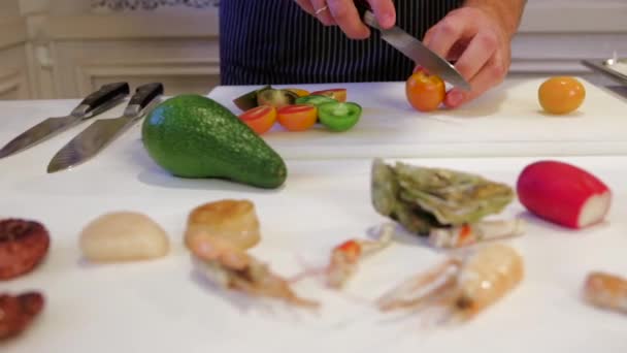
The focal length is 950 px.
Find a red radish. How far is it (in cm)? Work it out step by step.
Position in the image: (563, 194)
Edges: (518, 179), (608, 209)
Size in pixels = √((608 − 518)² + (209 − 179)²) = 95 px
Physical size ≈ 6.5 cm
Depth = focal length × physical size / size in pixels = 950 × 6.5 / 95 = 65.0 cm
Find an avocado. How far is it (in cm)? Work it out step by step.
Position in the image: (209, 143)
Edges: (145, 118), (286, 173)
Size in pixels = √((286 − 145)² + (173 − 118)²) = 151 px
Physical size ≈ 11.8 cm
Depth = focal length × physical size / size in pixels = 950 × 11.8 / 151 = 74.2 cm
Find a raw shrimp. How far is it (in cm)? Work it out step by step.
Position in the image: (461, 283)
Edges: (378, 307), (523, 265)
Size in pixels = √((523 − 378)² + (307 − 265)²) = 151 px
Physical size ≈ 9.1 cm
Depth = focal length × physical size / size in pixels = 950 × 9.1 / 151 = 57.3 cm
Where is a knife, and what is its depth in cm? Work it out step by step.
Position in the image: (105, 130)
Edges: (48, 172), (162, 87)
Size in pixels = √((162 − 48)² + (172 − 87)²) = 142 px
Physical size ≈ 12.9 cm
Depth = focal length × physical size / size in pixels = 950 × 12.9 / 142 = 86.3 cm
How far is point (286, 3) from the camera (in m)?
1.153
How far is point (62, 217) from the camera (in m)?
0.697
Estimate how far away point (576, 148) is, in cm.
82.1
